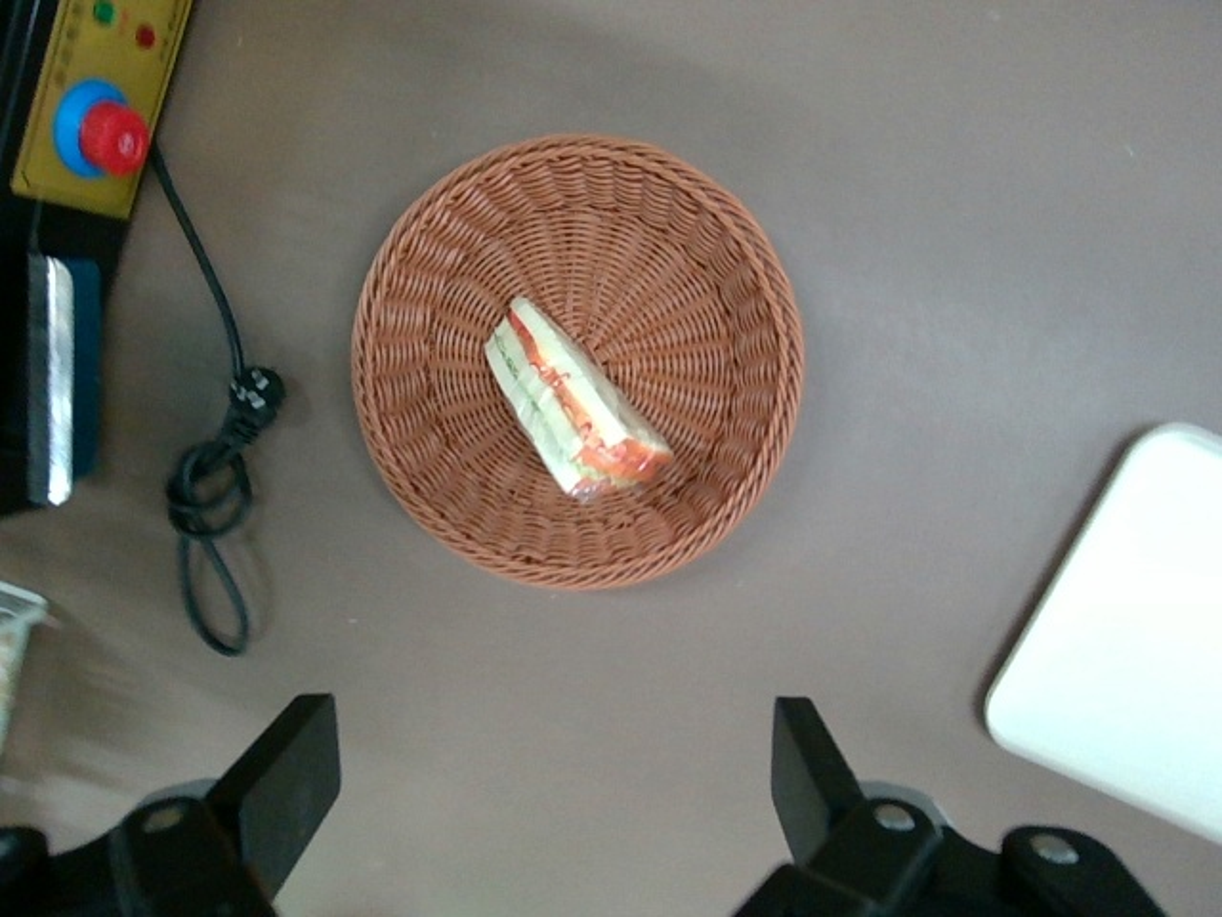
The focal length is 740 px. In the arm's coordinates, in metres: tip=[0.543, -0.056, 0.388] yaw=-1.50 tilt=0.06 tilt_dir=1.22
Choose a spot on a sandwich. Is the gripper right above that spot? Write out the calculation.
Sandwich: at (575, 402)
Spot straight below the gripper: (618, 481)
Gap right in the picture ~ -0.023 m
Gap up in the picture ~ 0.052 m
Picture right, in the arm's axes = (cos(yaw), sin(yaw)) = (cos(-1.50), sin(-1.50)) = (0.071, -0.997)
Picture up, in the arm's axes = (-sin(yaw), cos(yaw)) = (0.997, 0.071)
Move = gap right * picture right + gap up * picture up = -0.023 * (0.071, -0.997) + 0.052 * (0.997, 0.071) = (0.050, 0.027) m
Target = tip + move = (0.543, -0.056) + (0.050, 0.027) = (0.593, -0.029) m
Distance to move = sqrt(0.050**2 + 0.027**2) = 0.057 m
Lined up (within 0.02 m)? 0.057 >= 0.02, so no
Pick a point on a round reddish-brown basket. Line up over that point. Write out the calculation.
Round reddish-brown basket: at (430, 505)
Spot straight below the gripper: (618, 481)
Gap right in the picture ~ -0.130 m
Gap up in the picture ~ -0.021 m
Picture right, in the arm's axes = (cos(yaw), sin(yaw)) = (cos(-1.50), sin(-1.50)) = (0.071, -0.997)
Picture up, in the arm's axes = (-sin(yaw), cos(yaw)) = (0.997, 0.071)
Move = gap right * picture right + gap up * picture up = -0.130 * (0.071, -0.997) + (-0.021) * (0.997, 0.071) = (-0.030, 0.128) m
Target = tip + move = (0.543, -0.056) + (-0.030, 0.128) = (0.513, 0.072) m
Distance to move = sqrt((-0.030)**2 + 0.128**2) = 0.131 m
Lined up before moving (within 0.02 m)? 0.131 >= 0.02, so no
